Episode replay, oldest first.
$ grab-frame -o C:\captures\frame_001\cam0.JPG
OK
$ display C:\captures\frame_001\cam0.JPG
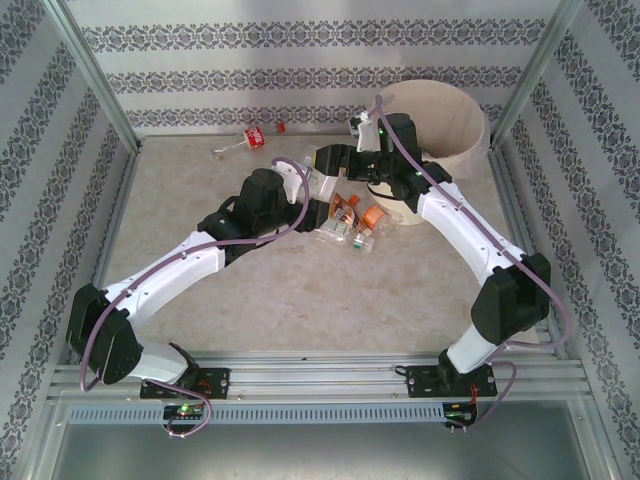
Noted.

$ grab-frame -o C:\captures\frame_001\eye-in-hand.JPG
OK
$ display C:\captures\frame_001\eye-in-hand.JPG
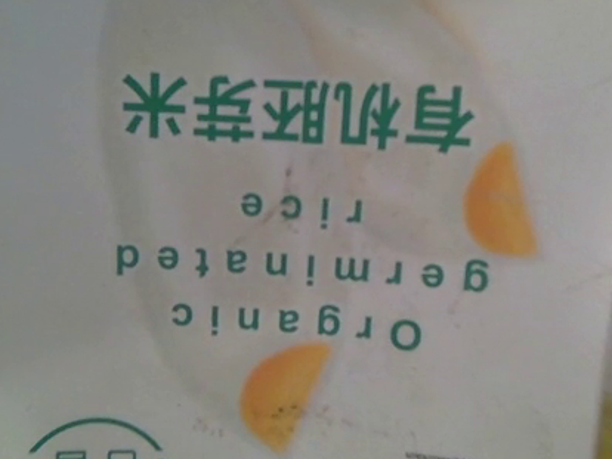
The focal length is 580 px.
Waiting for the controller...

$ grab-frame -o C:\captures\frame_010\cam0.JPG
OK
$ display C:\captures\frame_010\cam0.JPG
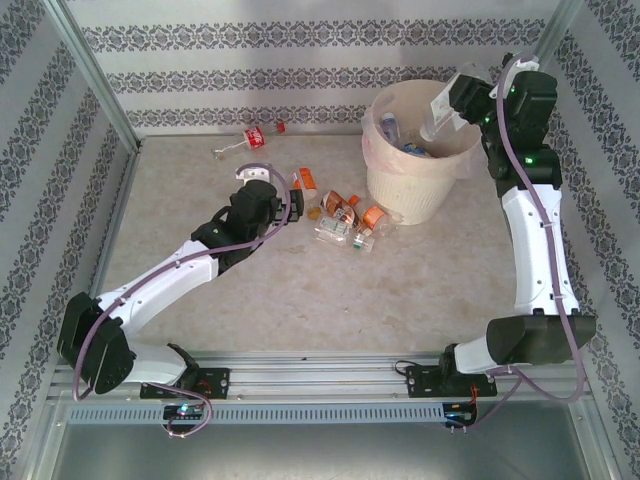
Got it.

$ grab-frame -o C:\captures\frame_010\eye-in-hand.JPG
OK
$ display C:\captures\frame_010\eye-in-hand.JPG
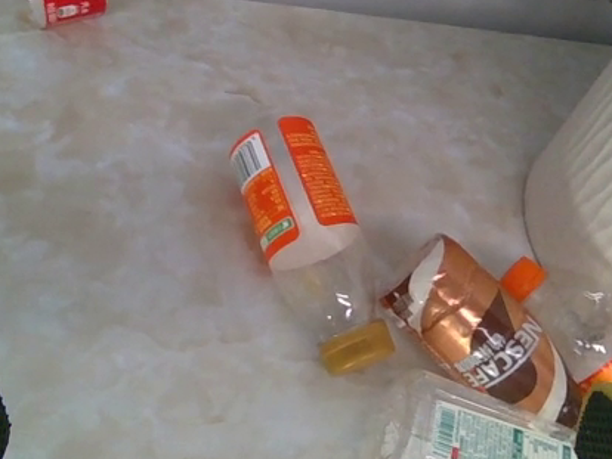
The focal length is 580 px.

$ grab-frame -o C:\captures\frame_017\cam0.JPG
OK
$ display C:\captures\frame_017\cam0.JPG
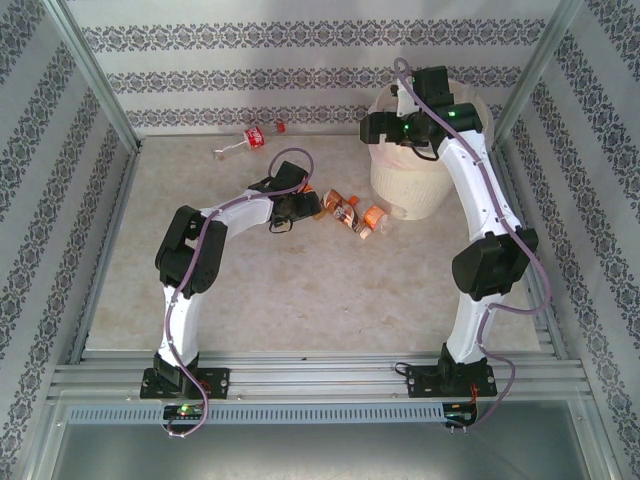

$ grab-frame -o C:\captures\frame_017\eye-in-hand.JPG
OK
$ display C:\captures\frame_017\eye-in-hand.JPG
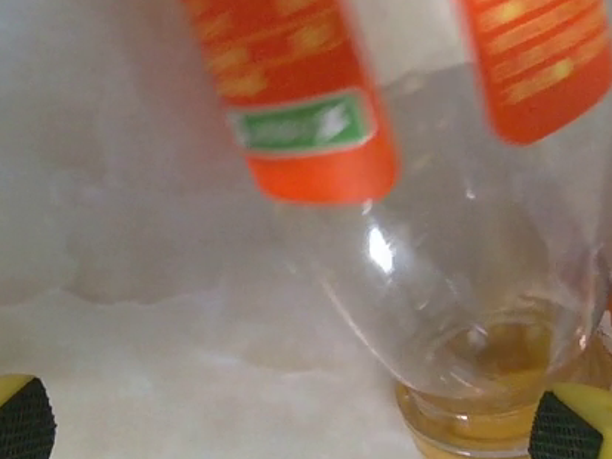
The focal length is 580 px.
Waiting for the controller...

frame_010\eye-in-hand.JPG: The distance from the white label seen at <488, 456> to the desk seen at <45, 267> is 25.6 cm.
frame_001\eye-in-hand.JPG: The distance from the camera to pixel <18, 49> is 5.3 cm.
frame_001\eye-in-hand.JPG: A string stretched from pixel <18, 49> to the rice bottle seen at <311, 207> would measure 3.1 cm.
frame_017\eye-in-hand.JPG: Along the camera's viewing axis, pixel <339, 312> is 12.7 cm out.
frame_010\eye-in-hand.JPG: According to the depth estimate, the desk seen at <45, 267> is 33.3 cm from the camera.
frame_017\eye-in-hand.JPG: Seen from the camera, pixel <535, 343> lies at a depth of 11.6 cm.
